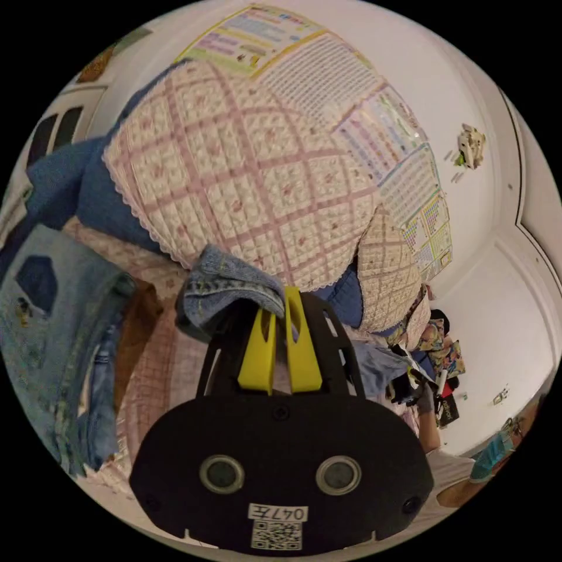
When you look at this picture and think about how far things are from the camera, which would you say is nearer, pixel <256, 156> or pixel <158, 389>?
Going with pixel <158, 389>.
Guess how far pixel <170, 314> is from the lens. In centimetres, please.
Close to 44.3 centimeters.
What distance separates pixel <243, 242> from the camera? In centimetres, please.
Pixel <243, 242> sits about 58.6 centimeters away.
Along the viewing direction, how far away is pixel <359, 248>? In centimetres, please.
Estimated at 94.1 centimeters.
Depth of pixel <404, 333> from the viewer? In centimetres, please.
Approximately 180.1 centimeters.
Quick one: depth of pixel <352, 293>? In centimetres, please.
That's 107.2 centimeters.
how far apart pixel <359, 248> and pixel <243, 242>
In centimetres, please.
Best guess: 72.0 centimeters.
